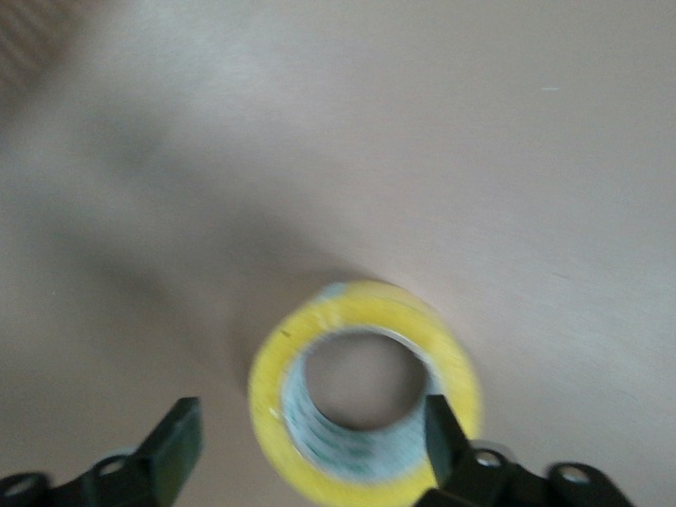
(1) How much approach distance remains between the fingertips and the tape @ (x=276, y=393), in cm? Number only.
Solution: 3.6
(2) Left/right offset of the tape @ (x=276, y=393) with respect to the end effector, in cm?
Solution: left 2.0
